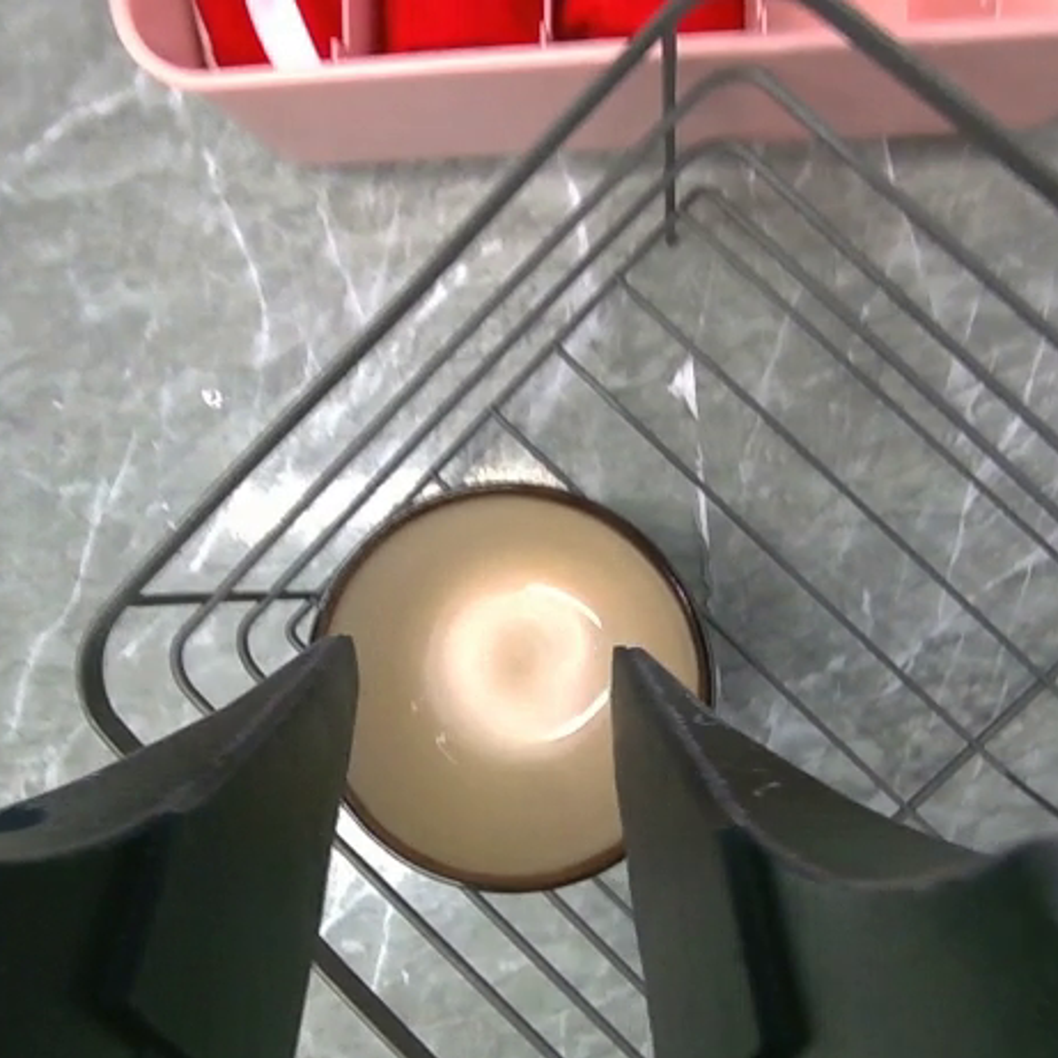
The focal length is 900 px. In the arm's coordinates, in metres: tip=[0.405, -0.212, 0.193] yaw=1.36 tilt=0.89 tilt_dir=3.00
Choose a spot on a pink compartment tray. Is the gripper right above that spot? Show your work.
Pink compartment tray: pixel (1029, 58)
Where the gripper would land: (539, 612)
Error right in the picture: about 0.135 m
Error up in the picture: about 0.156 m
Picture right, in the arm's axes = (cos(yaw), sin(yaw)) = (cos(1.36), sin(1.36)) = (0.209, 0.978)
Picture up, in the arm's axes = (-sin(yaw), cos(yaw)) = (-0.978, 0.209)
Move = error right * picture right + error up * picture up = 0.135 * (0.209, 0.978) + 0.156 * (-0.978, 0.209) = (-0.124, 0.165) m
New position = tip + move = (0.405, -0.212) + (-0.124, 0.165) = (0.281, -0.047) m
Distance to move = sqrt((-0.124)^2 + 0.165^2) = 0.206 m
Lined up (within 0.02 m)? 0.206 >= 0.02, so no
